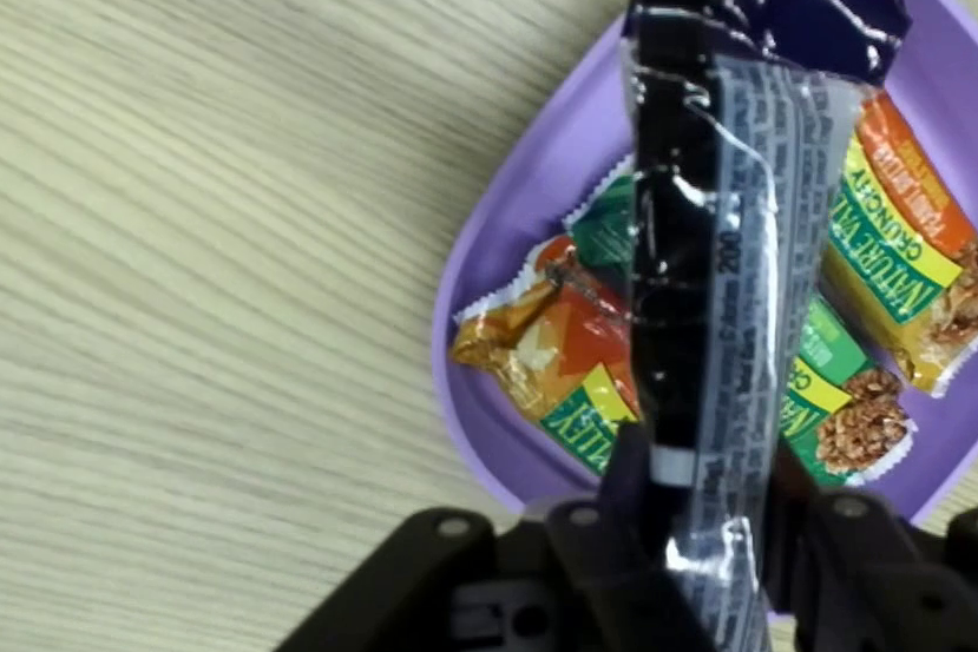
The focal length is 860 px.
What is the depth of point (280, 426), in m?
0.25
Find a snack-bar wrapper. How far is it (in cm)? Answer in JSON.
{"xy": [917, 281], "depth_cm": 25.7}
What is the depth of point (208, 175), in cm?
22.1
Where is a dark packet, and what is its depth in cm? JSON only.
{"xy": [759, 45], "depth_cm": 13.0}
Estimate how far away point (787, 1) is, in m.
0.13
